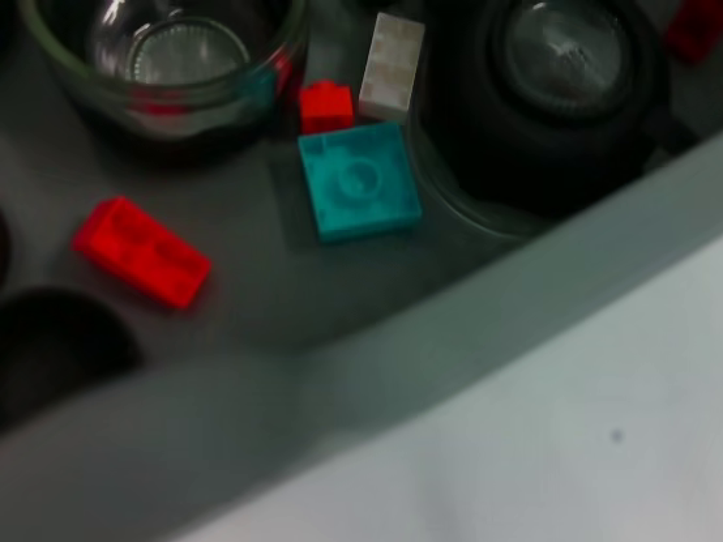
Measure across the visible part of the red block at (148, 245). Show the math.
Actual span ≈ 1.8 cm
Edge pixels: (125, 281), (161, 226)
Span in pixels = √((161 − 125)² + (281 − 226)²) = 66 px
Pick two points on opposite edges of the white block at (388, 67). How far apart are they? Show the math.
Actual span ≈ 1.5 cm
Edge pixels: (367, 63), (416, 74)
Span in pixels = √((416 − 367)² + (74 − 63)²) = 50 px
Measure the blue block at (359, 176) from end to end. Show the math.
Actual span ≈ 3.2 cm
Edge pixels: (350, 130), (372, 232)
Span in pixels = √((372 − 350)² + (232 − 130)²) = 104 px
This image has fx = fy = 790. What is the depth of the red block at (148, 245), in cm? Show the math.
Distance = focal length × actual span ÷ span in pixels = 790 × 1.8 ÷ 66 = 21.5 cm
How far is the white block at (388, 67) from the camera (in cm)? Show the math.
Distance = focal length × actual span ÷ span in pixels = 790 × 1.5 ÷ 50 = 23.7 cm
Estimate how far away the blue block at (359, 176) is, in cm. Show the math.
Distance = focal length × actual span ÷ span in pixels = 790 × 3.2 ÷ 104 = 24.3 cm
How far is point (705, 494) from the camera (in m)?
0.25
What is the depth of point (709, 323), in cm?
26.2
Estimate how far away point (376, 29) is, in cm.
25.1
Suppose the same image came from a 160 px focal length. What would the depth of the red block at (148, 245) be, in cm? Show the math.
Distance = focal length × actual span ÷ span in pixels = 160 × 1.8 ÷ 66 = 4.4 cm
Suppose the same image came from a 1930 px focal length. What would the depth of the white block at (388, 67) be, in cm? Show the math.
Distance = focal length × actual span ÷ span in pixels = 1930 × 1.5 ÷ 50 = 57.9 cm
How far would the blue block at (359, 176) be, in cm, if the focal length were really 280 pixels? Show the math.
Distance = focal length × actual span ÷ span in pixels = 280 × 3.2 ÷ 104 = 8.6 cm
